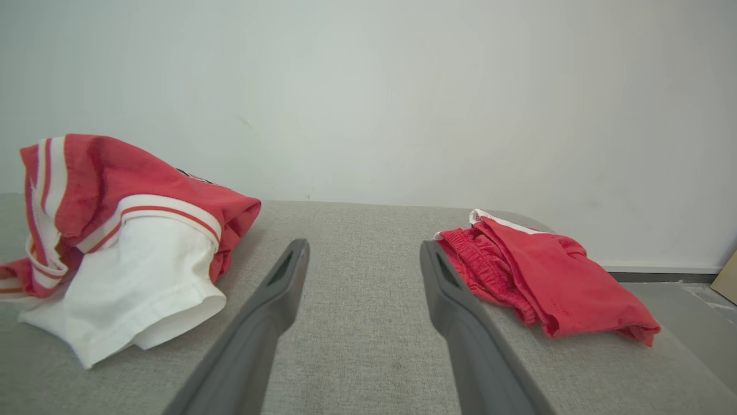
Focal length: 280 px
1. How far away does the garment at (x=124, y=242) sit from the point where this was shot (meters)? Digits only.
0.20
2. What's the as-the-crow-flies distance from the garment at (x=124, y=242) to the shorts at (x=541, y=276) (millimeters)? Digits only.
327
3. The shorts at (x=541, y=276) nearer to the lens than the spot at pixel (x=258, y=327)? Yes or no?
no
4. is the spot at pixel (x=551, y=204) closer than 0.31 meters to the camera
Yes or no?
no
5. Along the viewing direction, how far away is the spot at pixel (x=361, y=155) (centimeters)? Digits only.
68
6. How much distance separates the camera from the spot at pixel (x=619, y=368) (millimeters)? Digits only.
210
